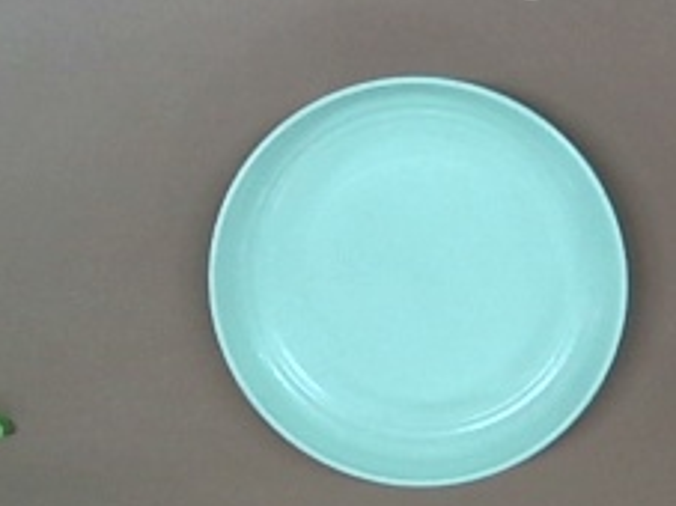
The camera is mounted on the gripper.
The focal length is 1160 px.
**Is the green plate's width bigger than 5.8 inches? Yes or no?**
Yes.

